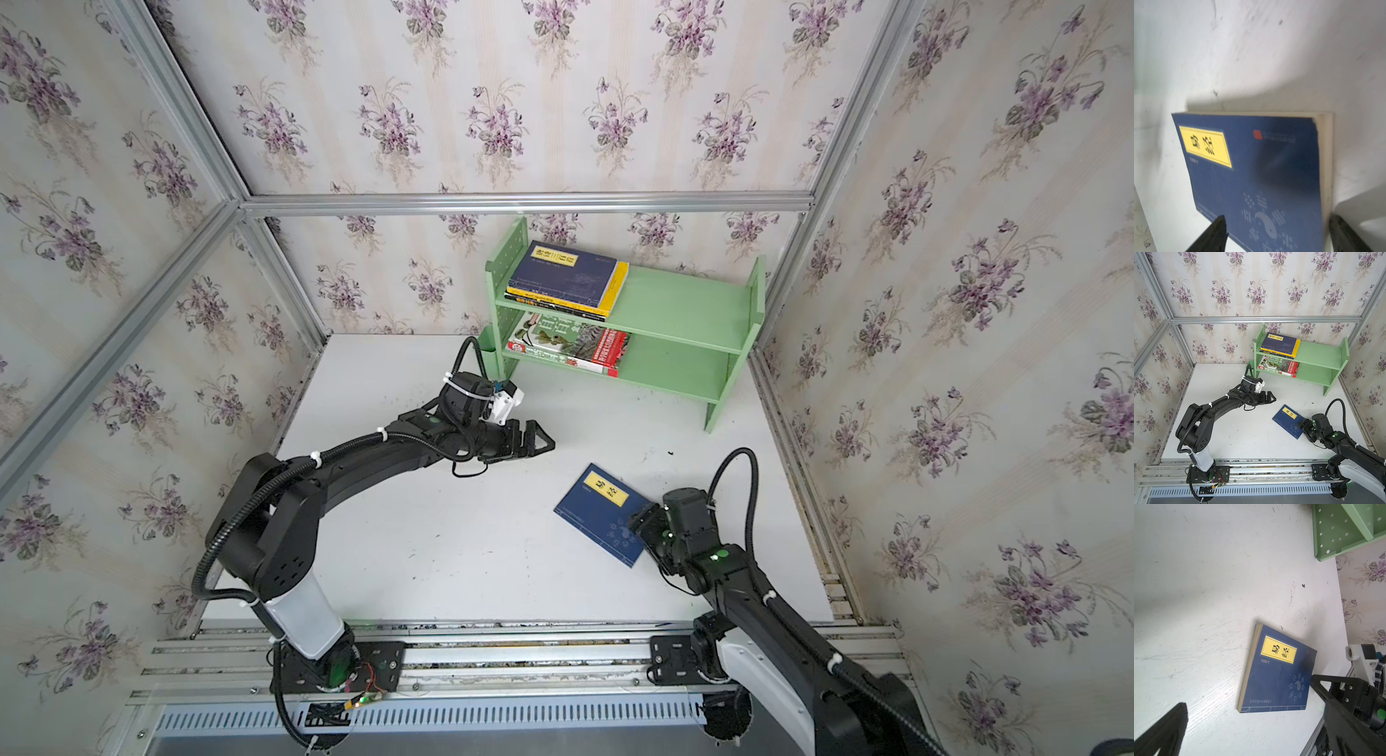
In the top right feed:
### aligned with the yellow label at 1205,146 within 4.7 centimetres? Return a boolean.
false

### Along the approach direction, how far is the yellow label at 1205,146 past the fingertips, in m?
about 0.059 metres

